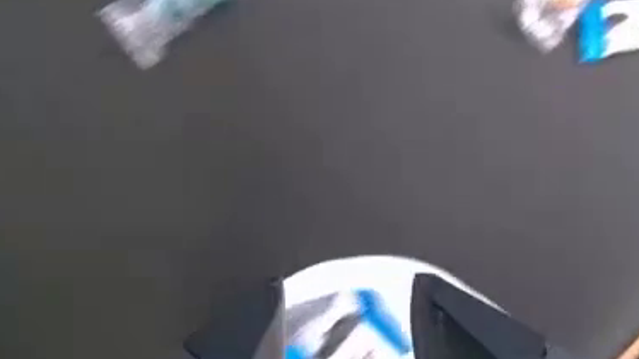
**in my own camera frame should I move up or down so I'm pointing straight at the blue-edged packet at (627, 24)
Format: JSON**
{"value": "up"}

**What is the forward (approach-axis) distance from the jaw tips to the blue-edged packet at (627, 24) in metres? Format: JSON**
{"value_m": 0.253}

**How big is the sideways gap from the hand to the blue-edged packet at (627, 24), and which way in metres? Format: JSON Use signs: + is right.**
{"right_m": 0.186}

